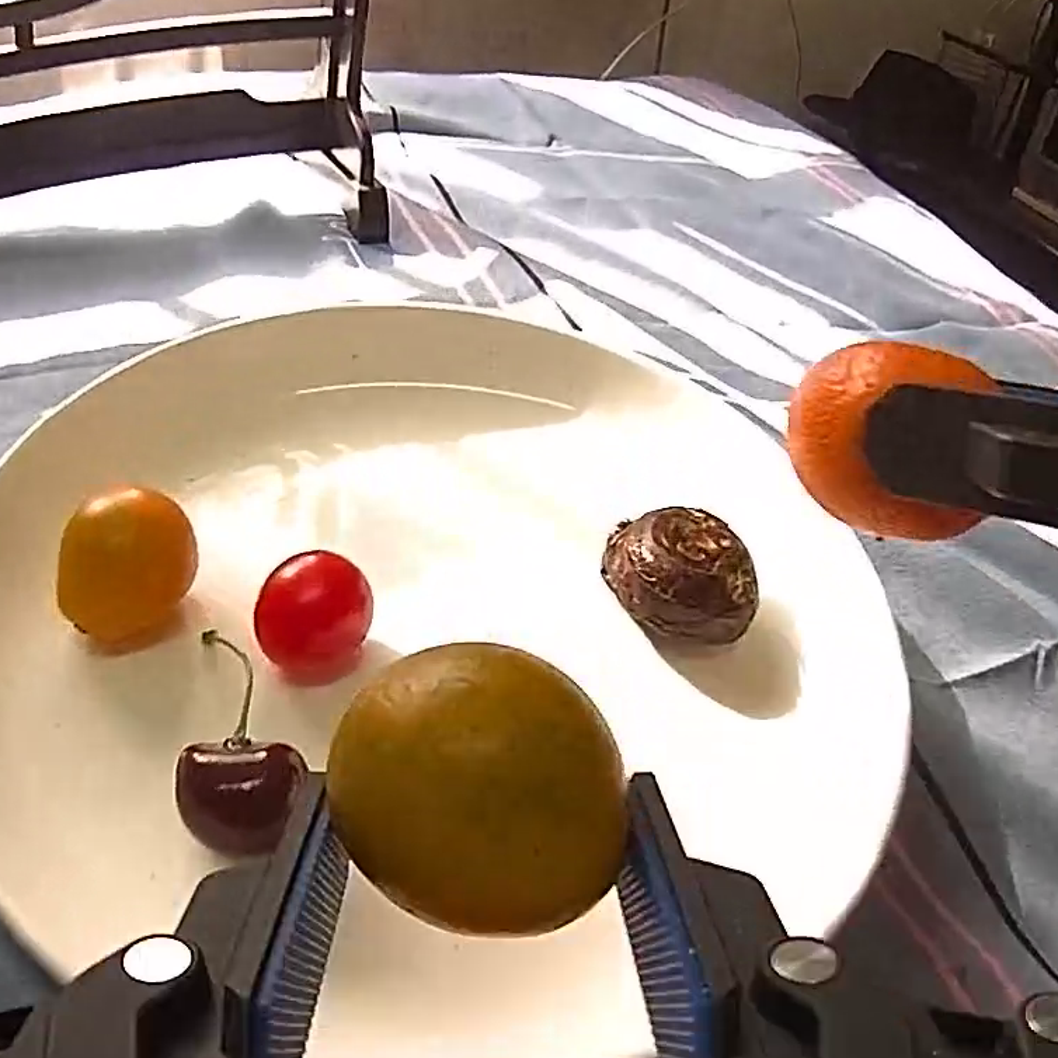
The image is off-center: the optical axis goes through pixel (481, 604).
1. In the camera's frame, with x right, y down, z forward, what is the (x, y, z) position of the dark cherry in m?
-0.050, 0.043, 0.174
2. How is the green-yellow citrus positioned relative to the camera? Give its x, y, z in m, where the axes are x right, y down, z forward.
0.000, 0.024, 0.099
